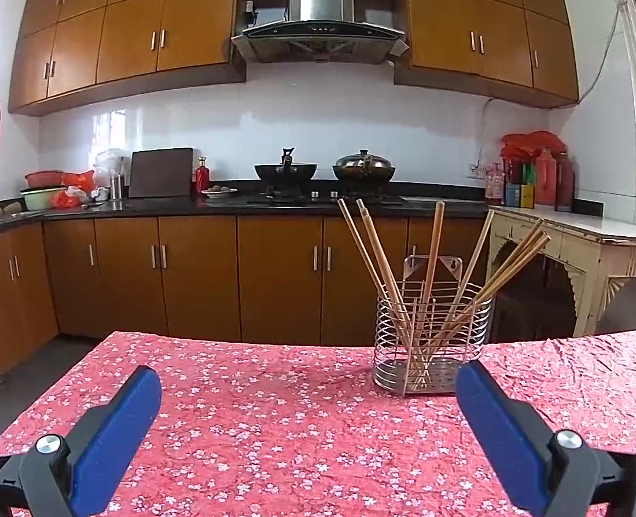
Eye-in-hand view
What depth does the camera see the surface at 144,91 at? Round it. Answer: around 1.8 meters
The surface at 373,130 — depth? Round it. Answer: around 1.9 meters
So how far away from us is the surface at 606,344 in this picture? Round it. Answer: around 0.5 meters
